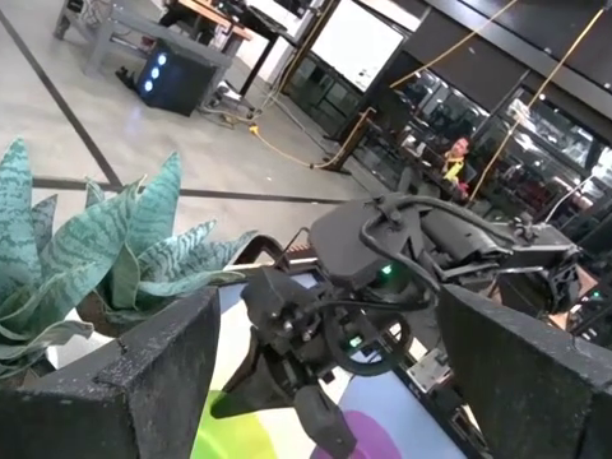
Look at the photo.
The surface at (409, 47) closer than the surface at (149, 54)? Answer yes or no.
No
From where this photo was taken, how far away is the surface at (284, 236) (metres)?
3.29 m
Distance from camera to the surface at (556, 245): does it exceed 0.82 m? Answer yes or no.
No
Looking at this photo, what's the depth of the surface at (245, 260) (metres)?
0.87 m
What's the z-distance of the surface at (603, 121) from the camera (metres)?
4.27 m
